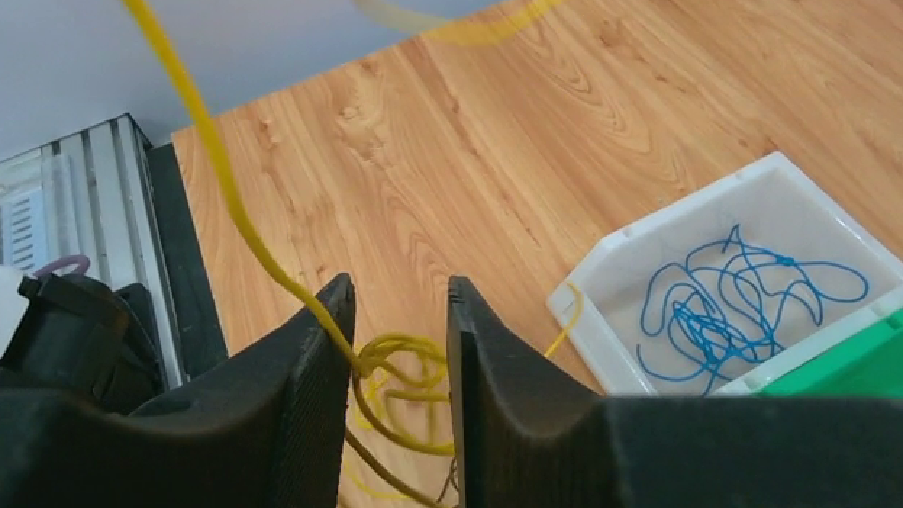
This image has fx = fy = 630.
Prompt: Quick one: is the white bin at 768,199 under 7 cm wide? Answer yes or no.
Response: No

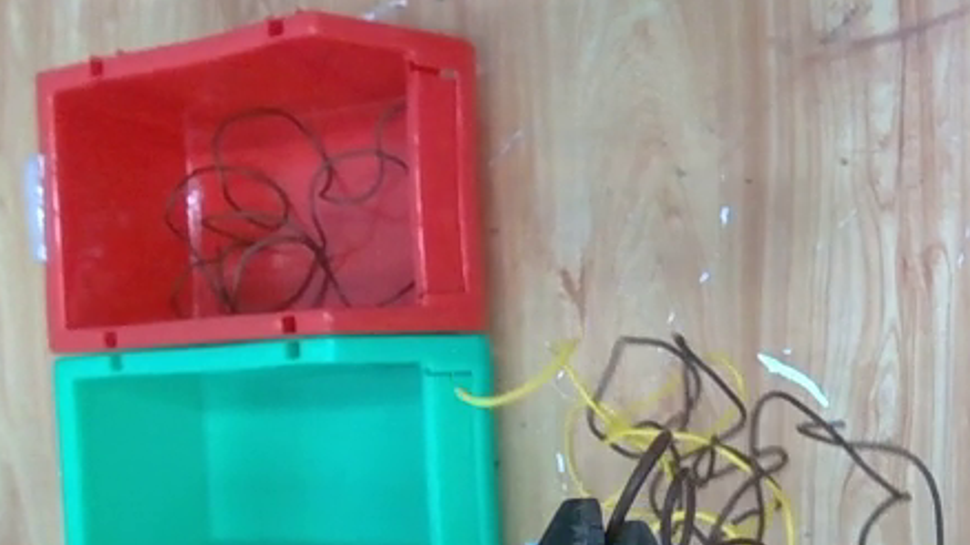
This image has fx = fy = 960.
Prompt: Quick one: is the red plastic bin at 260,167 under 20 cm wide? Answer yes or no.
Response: Yes

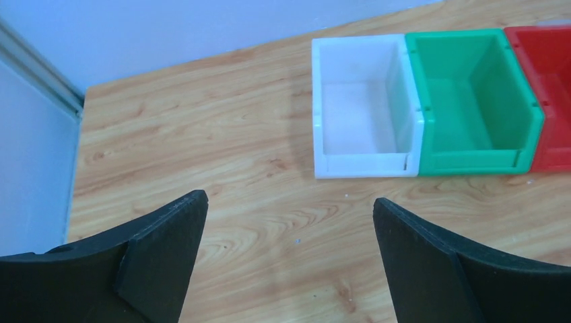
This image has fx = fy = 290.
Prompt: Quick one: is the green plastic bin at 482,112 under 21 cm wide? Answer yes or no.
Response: Yes

